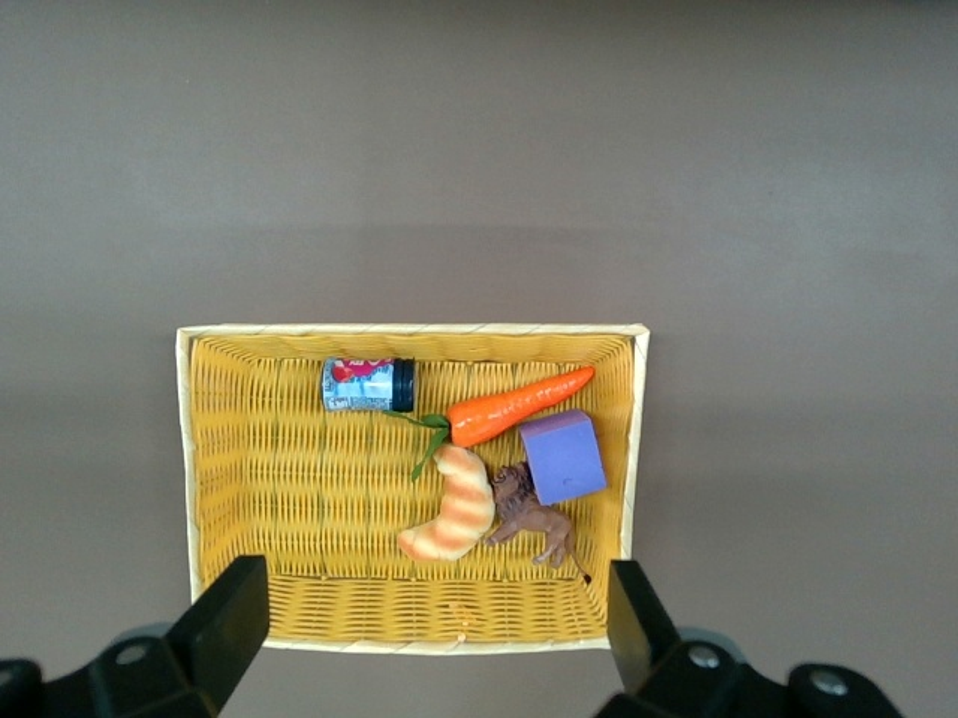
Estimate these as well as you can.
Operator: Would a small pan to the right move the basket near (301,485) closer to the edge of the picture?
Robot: yes
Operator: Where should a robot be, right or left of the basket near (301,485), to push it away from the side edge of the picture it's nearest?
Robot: left
